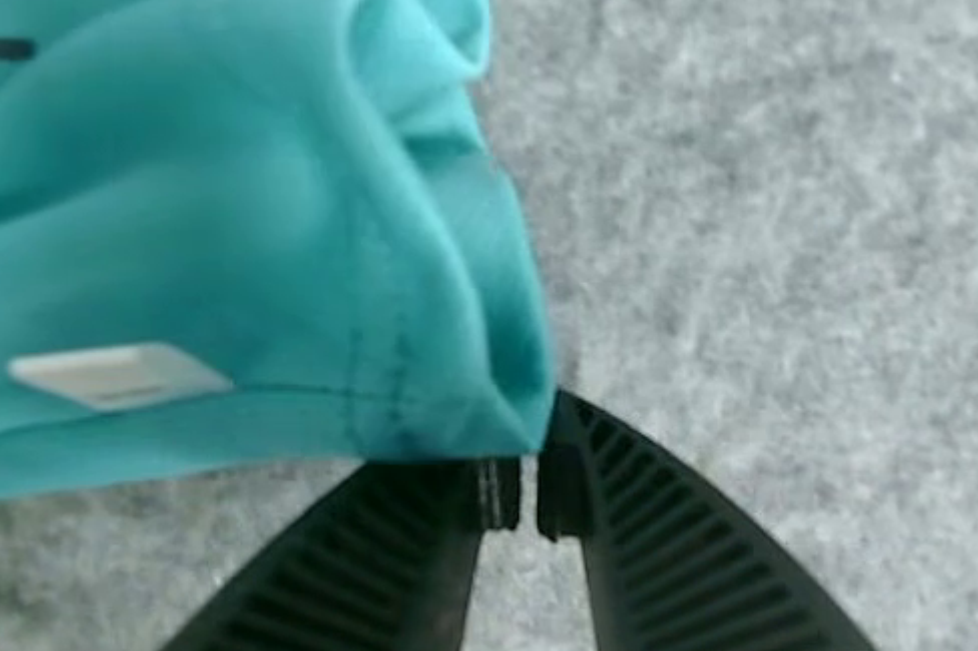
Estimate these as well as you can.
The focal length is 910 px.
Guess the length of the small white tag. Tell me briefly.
Somewhere around 2.5 cm.
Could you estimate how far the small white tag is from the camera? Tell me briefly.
12.7 cm, roughly.
